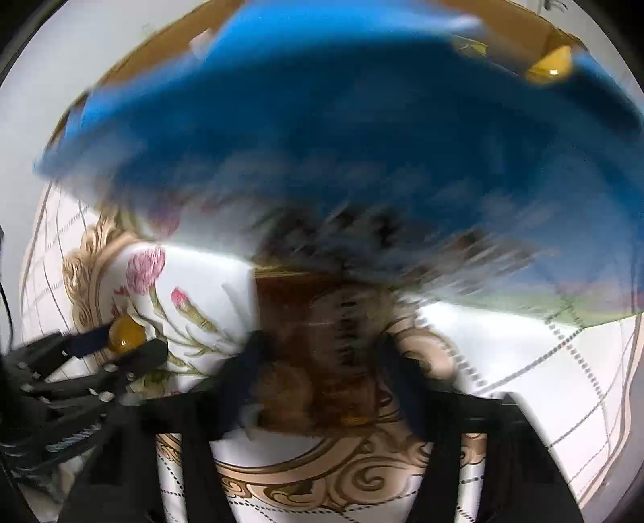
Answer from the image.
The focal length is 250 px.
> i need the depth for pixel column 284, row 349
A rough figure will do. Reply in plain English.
It's roughly 109 millimeters from the lens.
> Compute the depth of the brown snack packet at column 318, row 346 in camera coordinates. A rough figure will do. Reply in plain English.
The depth is 106 millimeters.
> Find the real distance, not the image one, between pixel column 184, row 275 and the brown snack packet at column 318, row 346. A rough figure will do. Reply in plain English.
Best guess: 90 millimeters.
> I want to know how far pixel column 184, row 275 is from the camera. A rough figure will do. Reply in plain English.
About 134 millimeters.
